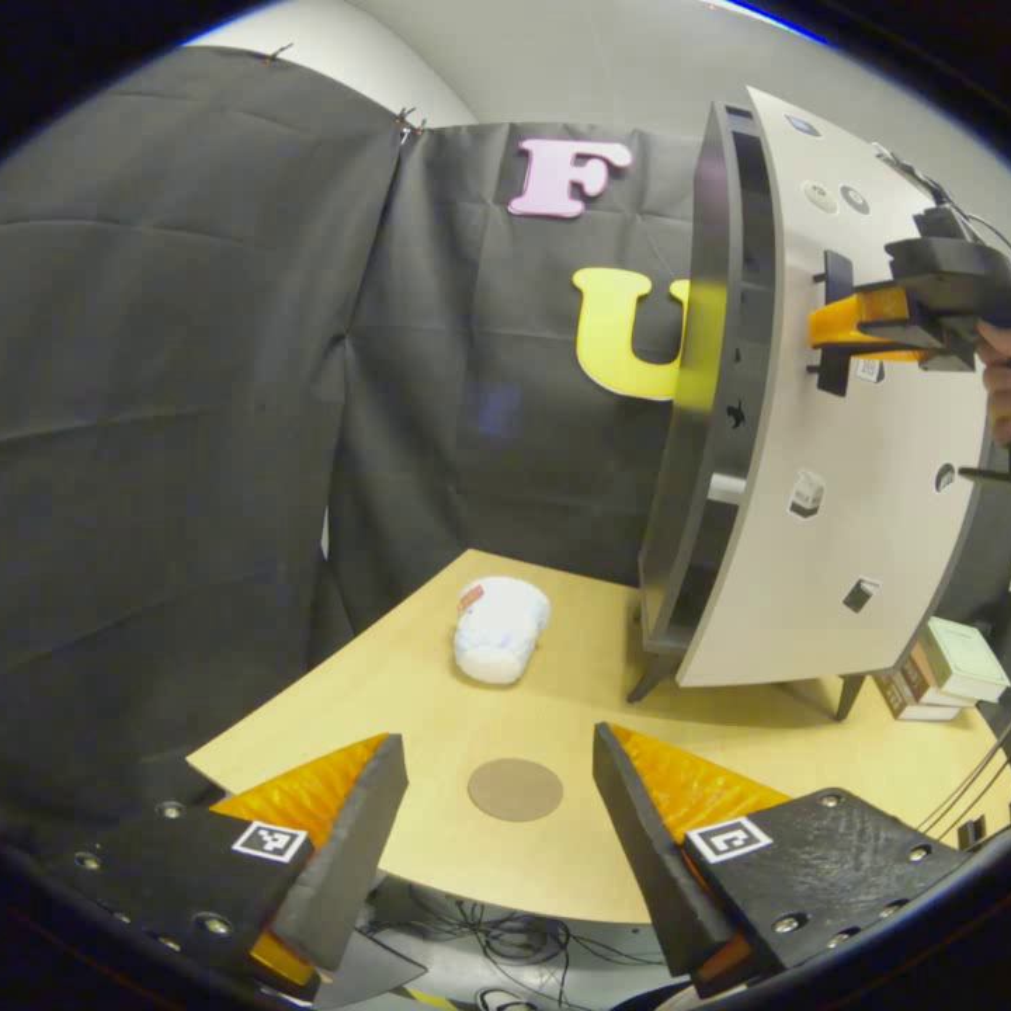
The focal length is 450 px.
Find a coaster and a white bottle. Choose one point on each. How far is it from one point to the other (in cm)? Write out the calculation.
Coaster: pixel (517, 789), depth ≈ 39.4 cm
White bottle: pixel (501, 629), depth ≈ 59.0 cm
Gap across the image ≈ 15.6 cm
Depth gap = 59.0 - 39.4 = 19.6 cm
Total distance = √(gap across the image² + depth gap²) = √(15.6² + 19.6²) = 25.1 cm
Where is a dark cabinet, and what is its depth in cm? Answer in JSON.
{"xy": [712, 420], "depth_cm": 42.3}
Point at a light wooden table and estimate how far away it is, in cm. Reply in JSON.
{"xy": [433, 688], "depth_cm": 55.7}
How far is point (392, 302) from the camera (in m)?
0.912
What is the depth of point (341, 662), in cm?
58.1
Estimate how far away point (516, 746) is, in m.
0.466
